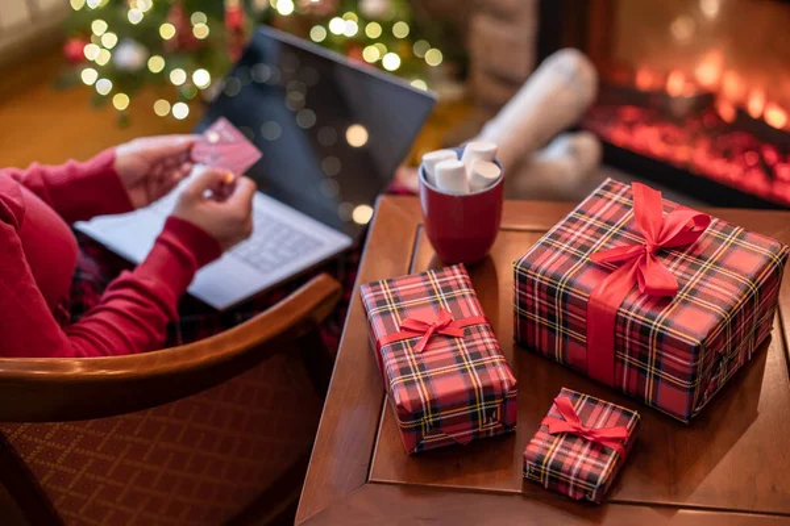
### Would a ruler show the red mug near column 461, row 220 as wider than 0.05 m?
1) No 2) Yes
2

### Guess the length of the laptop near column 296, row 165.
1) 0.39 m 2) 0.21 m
1

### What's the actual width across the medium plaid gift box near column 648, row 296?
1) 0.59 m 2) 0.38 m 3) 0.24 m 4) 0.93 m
3

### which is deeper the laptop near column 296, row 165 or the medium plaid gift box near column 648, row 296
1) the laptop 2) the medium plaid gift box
1

